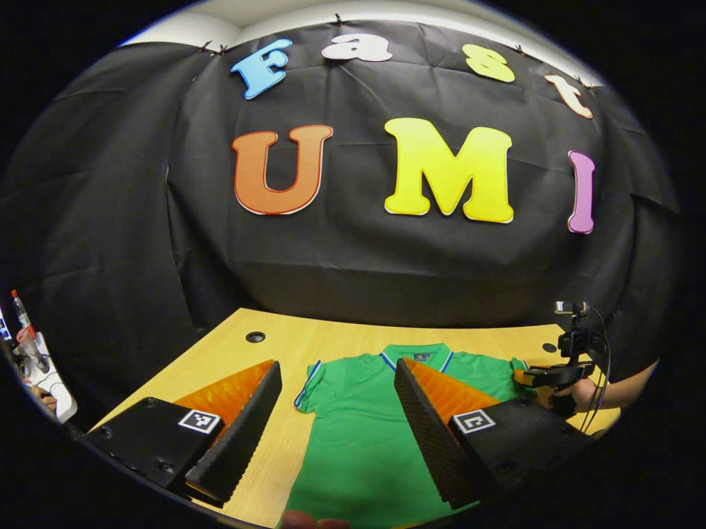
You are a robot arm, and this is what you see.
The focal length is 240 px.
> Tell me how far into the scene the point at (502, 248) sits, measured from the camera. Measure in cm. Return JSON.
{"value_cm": 50.7}
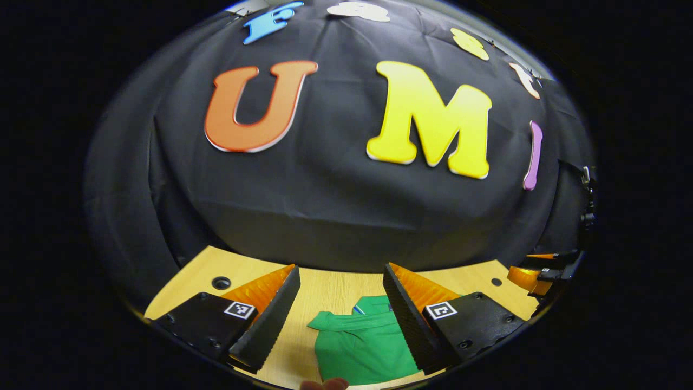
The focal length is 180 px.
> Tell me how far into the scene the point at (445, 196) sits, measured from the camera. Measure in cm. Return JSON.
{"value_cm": 35.7}
